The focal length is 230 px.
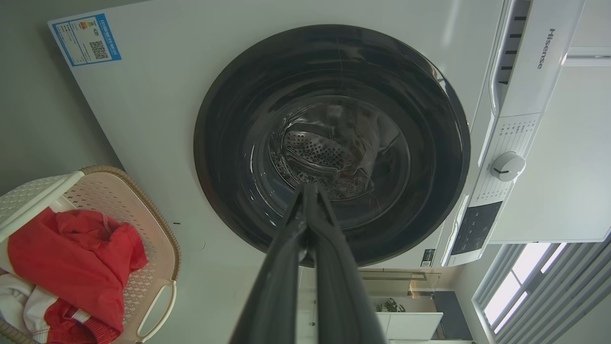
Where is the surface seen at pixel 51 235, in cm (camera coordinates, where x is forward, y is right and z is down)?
(32.2, -38.1, 7.9)

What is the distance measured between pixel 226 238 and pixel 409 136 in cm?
45.6

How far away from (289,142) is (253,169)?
9.0cm

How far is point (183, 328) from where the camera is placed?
28.40 inches

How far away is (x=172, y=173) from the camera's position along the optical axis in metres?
0.470

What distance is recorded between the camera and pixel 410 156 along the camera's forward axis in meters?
0.401

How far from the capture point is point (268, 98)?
36.9 cm

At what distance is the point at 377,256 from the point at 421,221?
0.426 ft

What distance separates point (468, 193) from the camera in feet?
1.585

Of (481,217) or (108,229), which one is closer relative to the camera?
(108,229)

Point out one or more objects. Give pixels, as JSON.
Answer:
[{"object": "window", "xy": [508, 294]}]

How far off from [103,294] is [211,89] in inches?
14.96

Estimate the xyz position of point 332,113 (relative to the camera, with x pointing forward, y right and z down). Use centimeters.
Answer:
(39.6, 4.6, -12.0)

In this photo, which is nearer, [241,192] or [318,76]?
[318,76]

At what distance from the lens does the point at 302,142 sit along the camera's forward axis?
454mm

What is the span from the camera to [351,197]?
0.511 metres

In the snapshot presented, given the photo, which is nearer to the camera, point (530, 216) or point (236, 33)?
point (236, 33)

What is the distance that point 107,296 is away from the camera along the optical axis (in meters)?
0.362
